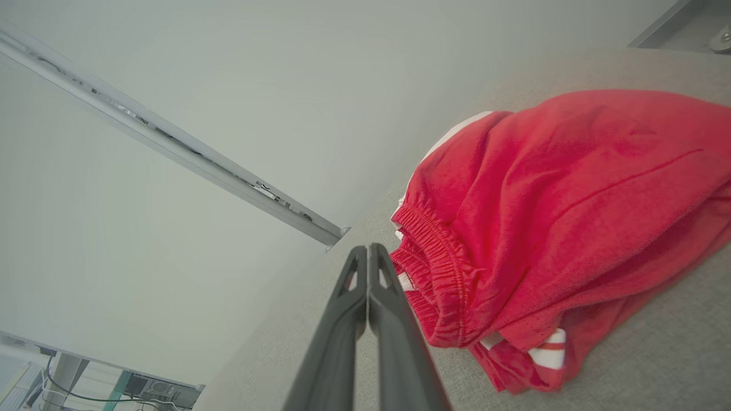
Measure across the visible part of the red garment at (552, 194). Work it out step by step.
True span ≈ 15.1 cm
Edges: (484, 117), (646, 301)
Span in pixels = √((646 - 484)² + (301 - 117)²) = 245 px
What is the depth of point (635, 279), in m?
0.12
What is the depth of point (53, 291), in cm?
82.2
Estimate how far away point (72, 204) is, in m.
0.67
